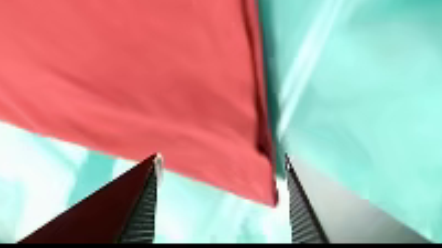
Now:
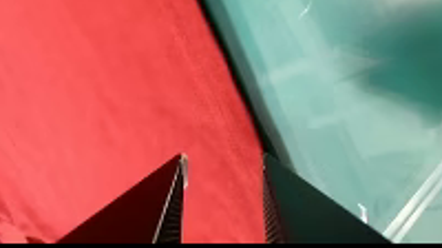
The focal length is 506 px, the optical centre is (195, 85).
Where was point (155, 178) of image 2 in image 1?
on the gripper
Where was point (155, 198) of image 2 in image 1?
on the gripper
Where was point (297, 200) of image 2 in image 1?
on the gripper
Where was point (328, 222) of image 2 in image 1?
on the gripper
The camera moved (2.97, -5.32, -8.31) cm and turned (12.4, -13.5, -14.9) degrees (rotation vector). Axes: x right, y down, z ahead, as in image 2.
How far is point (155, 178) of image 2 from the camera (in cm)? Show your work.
Same point in image 1: it moves with the camera, so can't triangulate
Depth by eye ~ 14.6 cm
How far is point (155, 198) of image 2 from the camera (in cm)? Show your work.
Same point in image 1: it moves with the camera, so can't triangulate
Depth by eye ~ 13.2 cm
